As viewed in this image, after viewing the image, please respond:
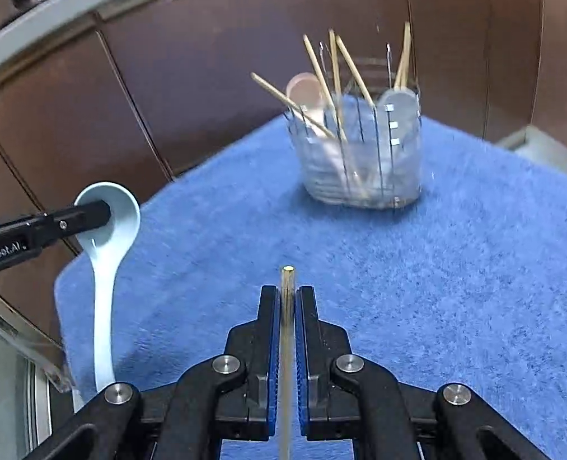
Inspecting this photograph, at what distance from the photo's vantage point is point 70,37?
389 mm

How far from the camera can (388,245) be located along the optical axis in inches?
13.97

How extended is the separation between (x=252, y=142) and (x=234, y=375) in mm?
510

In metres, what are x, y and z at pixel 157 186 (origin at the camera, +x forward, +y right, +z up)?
(0.616, -0.238, 0.080)

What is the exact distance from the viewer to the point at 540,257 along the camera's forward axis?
29.1 centimetres

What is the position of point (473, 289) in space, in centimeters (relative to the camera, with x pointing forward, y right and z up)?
(29.4, 18.3, -6.0)

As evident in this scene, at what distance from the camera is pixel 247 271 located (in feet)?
1.228

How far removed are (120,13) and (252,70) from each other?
0.249 m

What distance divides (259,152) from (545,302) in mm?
439

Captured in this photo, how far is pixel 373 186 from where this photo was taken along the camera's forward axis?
0.368 metres

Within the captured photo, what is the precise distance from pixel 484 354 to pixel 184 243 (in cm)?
35.6

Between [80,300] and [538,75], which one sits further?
[538,75]

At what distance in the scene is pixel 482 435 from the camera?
0.168 feet

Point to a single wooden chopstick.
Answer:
(287,385)

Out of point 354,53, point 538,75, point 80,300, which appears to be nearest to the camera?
point 80,300

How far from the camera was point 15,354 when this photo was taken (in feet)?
2.409

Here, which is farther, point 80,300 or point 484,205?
point 80,300

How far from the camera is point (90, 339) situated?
0.348m
